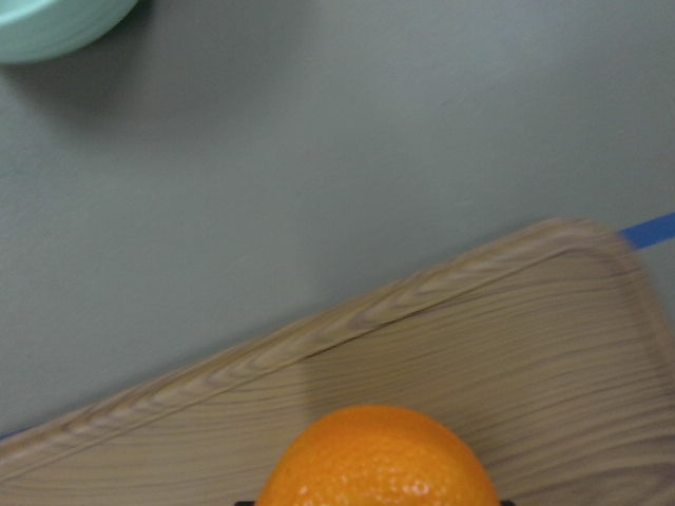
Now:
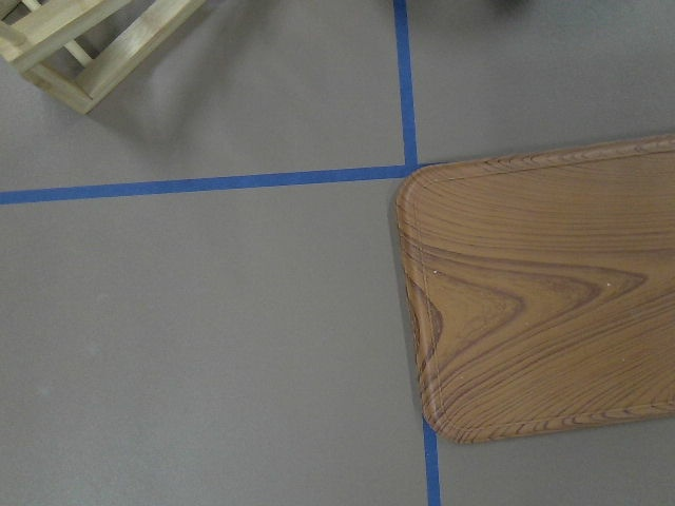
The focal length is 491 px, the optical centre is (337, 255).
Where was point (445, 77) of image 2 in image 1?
out of view
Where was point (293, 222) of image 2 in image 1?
out of view
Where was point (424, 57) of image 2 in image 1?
out of view
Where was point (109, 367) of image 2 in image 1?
out of view
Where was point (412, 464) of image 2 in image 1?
out of view
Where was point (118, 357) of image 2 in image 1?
out of view
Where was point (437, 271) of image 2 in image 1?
out of view
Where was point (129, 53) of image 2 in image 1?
out of view
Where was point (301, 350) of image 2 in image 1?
out of view
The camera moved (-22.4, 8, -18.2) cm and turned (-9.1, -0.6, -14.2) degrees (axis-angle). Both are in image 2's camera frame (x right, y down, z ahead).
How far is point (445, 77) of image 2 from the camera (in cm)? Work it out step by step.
Match in image 1: out of view, so can't triangulate
Depth ≈ 38.7 cm
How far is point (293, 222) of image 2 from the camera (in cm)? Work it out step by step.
Match in image 1: out of view, so can't triangulate
Depth ≈ 38.8 cm
